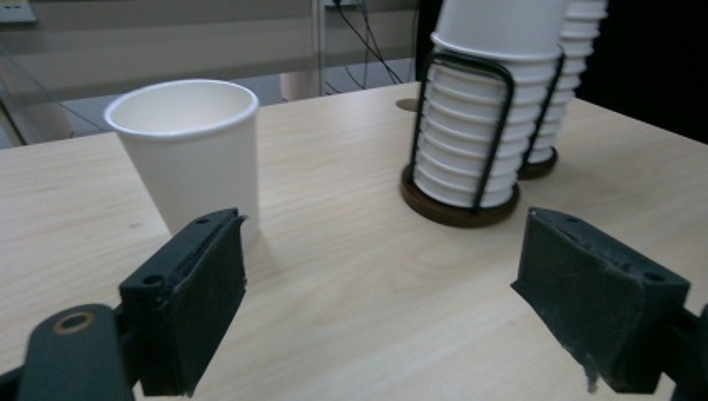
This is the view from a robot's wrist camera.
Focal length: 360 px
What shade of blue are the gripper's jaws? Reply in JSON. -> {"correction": "The gripper's jaws are not blue; they are dark, nearly black."}
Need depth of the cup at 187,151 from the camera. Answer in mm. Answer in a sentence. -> I'd say 194 mm.
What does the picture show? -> A dark gripper is open above a light wood-look table holding a single white cup and stacks of white cups in wire holders.
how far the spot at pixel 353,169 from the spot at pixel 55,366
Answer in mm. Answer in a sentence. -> It's about 327 mm.
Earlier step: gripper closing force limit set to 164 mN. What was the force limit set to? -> 164 mN
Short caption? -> Gripper facing white cups on a table
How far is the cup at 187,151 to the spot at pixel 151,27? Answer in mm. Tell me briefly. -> Around 1410 mm, point to point.
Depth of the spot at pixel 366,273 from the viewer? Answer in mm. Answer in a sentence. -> I'd estimate 258 mm.
